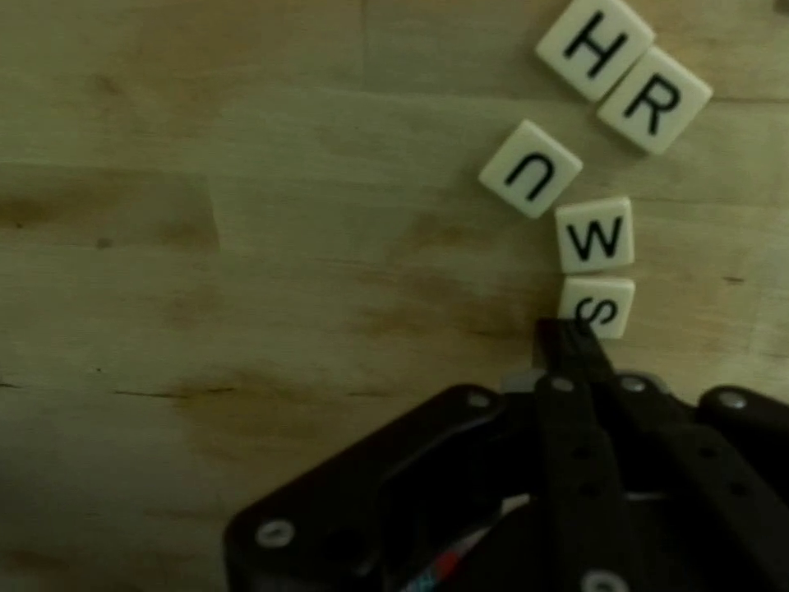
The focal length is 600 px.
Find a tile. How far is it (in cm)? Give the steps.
Location: (659, 97)
Endpoints: (624, 78), (686, 126)
Size in the image = √((686 − 624)² + (126 − 78)²) = 78 px
True size ≈ 1.8 cm
Distance from the camera = focal length × true size / size in the image = 600 × 1.8 / 78 = 13.8 cm
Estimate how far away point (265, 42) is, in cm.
13.8
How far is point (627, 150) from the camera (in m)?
0.146
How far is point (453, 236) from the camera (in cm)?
16.2
